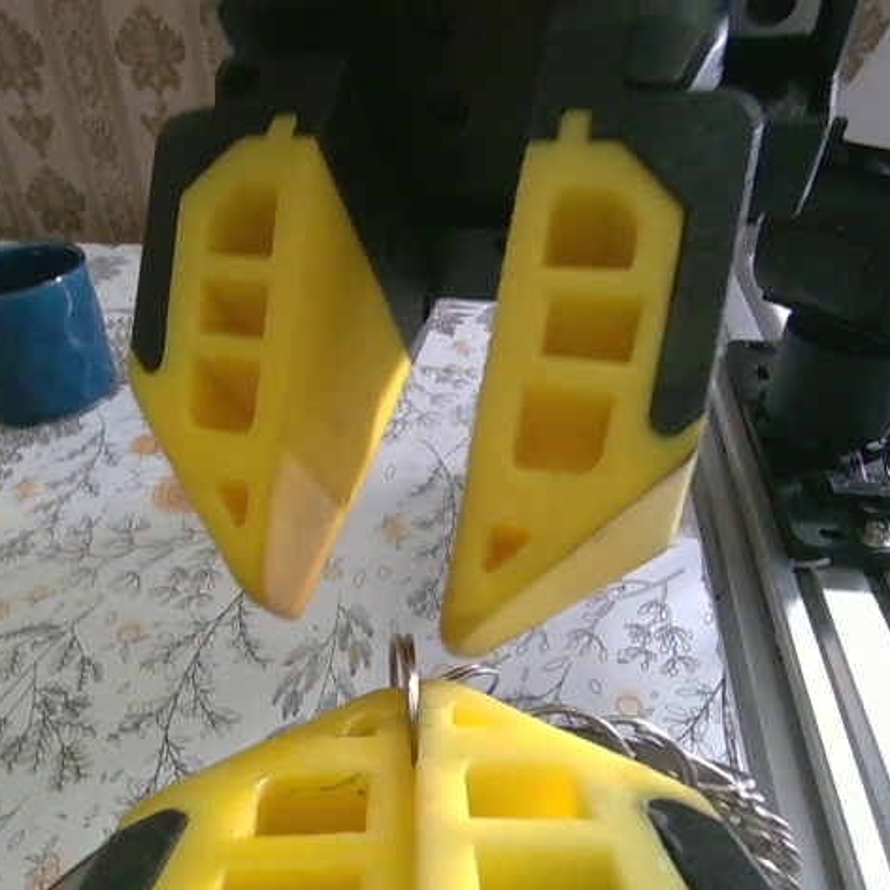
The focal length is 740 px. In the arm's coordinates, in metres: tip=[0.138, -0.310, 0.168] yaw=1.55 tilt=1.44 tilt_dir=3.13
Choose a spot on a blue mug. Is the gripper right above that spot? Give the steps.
Blue mug: at (16, 312)
Where the gripper would land: below the picture
Offset right in the picture ≈ -0.217 m
Offset up in the picture ≈ 0.312 m
Picture right, in the arm's axes = (cos(yaw), sin(yaw)) = (cos(1.55), sin(1.55)) = (0.021, 1.000)
Picture up, in the arm's axes = (-sin(yaw), cos(yaw)) = (-1.000, 0.021)
Move = offset right * picture right + offset up * picture up = -0.217 * (0.021, 1.000) + 0.312 * (-1.000, 0.021) = (-0.317, -0.210) m
Goal = tip + move = (0.138, -0.310) + (-0.317, -0.210) = (-0.179, -0.520) m
Length of the move = sqrt((-0.317)^2 + (-0.210)^2) = 0.380 m
Lined up (within 0.02 m)? 0.380 >= 0.02, so no
